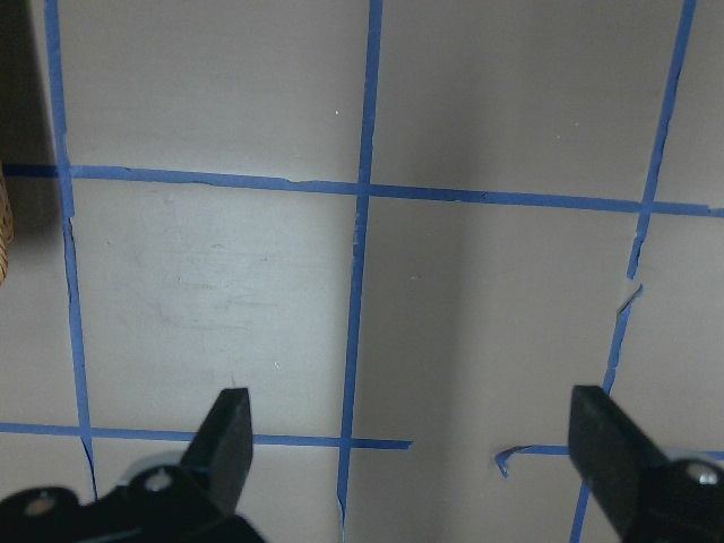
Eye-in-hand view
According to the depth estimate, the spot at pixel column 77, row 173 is 42.2cm from the camera.
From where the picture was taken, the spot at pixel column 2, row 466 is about 47.5cm away.
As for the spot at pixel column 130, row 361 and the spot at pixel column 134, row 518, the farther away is the spot at pixel column 130, row 361.
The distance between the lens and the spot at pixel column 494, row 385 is 47.1cm.
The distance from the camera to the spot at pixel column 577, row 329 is 46.3cm.
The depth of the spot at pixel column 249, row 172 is 42.7cm.
